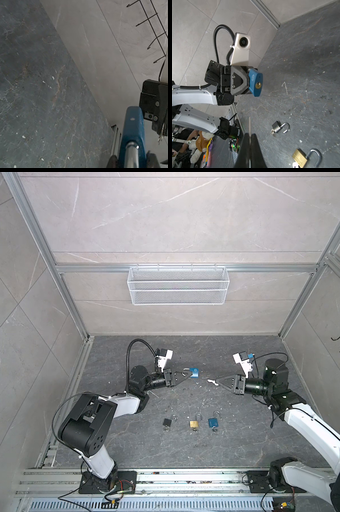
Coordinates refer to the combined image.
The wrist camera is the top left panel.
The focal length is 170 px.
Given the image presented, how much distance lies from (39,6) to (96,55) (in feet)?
0.847

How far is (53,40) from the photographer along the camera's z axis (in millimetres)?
619

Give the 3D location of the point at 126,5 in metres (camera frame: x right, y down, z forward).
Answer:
(0.165, -0.288, 0.621)

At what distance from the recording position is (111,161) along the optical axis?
8.2 centimetres

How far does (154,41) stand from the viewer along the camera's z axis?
24.51 inches

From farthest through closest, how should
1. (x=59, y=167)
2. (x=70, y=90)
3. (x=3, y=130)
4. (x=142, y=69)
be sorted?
(x=142, y=69) → (x=70, y=90) → (x=59, y=167) → (x=3, y=130)

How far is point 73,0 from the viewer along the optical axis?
2.232ft

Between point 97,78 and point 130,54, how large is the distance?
6.83 inches

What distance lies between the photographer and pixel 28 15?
0.552 meters

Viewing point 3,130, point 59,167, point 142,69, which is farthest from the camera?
point 142,69

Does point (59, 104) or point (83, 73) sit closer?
point (59, 104)

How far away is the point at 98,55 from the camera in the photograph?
0.714 metres

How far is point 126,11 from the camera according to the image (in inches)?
24.69

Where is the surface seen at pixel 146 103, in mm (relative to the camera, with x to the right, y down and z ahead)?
(100, 30, 254)

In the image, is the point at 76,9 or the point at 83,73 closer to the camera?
the point at 76,9

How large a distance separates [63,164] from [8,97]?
0.580 ft

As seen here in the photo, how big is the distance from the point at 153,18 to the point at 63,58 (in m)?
0.366

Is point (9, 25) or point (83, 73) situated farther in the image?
point (83, 73)

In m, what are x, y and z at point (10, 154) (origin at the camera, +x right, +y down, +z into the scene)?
(-0.110, 0.105, 0.328)

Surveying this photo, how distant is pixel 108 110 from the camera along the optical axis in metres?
0.768

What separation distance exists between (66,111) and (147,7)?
0.456 m

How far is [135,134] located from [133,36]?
626mm

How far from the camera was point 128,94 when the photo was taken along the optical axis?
0.724 metres
